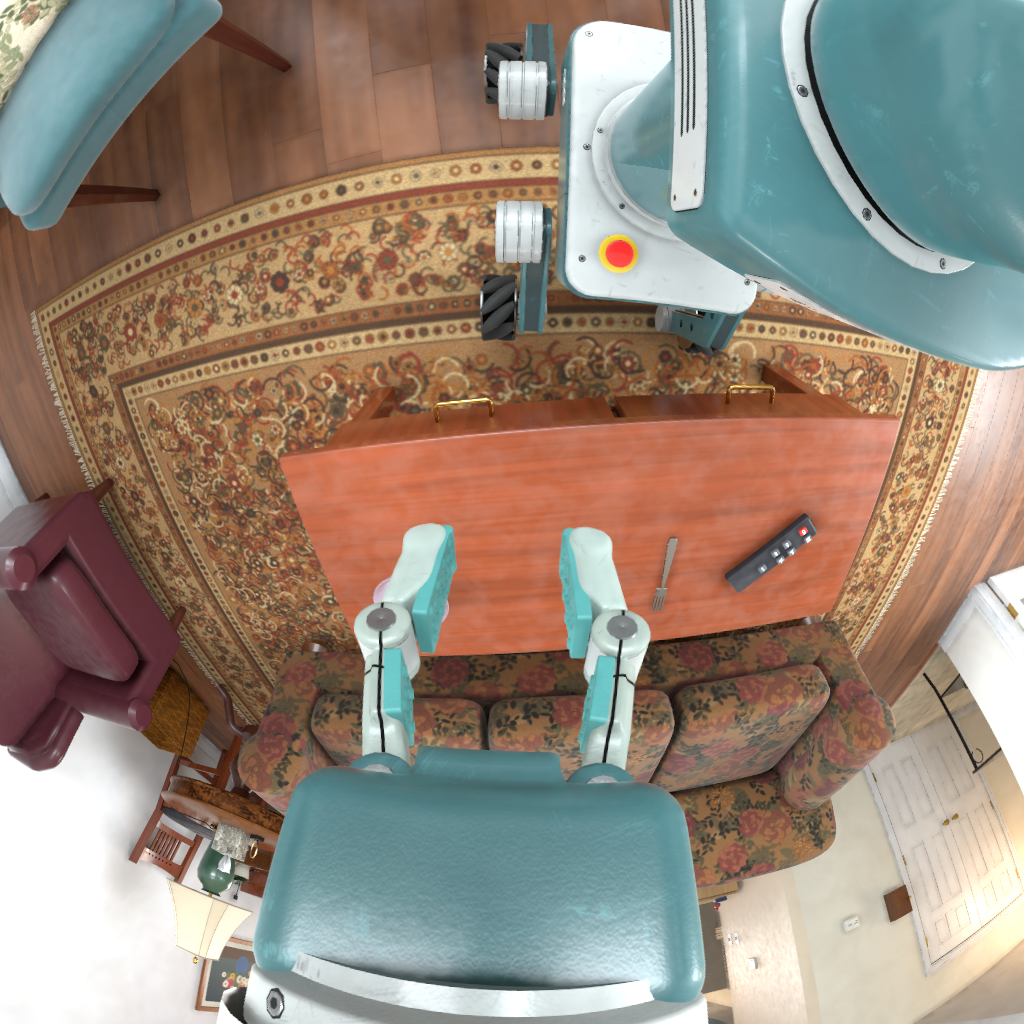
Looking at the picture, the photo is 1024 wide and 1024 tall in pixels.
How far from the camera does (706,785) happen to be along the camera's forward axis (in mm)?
1406

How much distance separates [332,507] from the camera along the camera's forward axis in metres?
0.71

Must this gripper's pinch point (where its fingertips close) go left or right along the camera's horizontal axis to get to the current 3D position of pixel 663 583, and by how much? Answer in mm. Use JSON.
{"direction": "right", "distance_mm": 283}

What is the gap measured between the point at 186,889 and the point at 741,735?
218.7cm

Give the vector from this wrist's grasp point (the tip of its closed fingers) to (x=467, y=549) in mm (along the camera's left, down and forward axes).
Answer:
(74, 48, 641)

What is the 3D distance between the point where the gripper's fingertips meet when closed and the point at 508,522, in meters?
0.61

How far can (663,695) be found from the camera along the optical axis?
1.21 meters

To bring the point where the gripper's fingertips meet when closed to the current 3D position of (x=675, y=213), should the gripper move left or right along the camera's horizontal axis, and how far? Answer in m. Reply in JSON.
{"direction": "right", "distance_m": 0.082}

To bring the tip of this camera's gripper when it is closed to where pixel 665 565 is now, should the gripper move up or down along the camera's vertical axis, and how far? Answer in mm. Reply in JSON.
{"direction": "down", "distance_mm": 80}

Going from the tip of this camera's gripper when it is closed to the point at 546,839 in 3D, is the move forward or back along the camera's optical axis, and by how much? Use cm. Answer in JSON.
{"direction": "back", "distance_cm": 7.4}

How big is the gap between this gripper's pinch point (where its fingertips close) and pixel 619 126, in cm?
47.1

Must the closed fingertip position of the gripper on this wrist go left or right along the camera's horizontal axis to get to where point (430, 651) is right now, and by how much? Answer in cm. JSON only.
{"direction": "left", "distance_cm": 1.8}

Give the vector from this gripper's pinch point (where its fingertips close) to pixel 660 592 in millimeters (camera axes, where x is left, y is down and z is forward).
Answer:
(-282, 136, 694)

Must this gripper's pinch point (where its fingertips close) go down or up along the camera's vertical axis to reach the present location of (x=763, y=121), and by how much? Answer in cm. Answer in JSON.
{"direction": "up", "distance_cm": 16.7}

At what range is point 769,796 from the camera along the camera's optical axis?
1.30 meters

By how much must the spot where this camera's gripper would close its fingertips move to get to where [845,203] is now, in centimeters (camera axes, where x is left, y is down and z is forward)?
(-14.2, -14.6, 0.2)

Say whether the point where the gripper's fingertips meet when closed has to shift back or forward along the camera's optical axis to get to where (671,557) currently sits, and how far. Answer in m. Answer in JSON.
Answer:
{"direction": "forward", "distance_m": 0.644}

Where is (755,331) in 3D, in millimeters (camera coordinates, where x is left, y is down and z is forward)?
(-587, -435, 919)
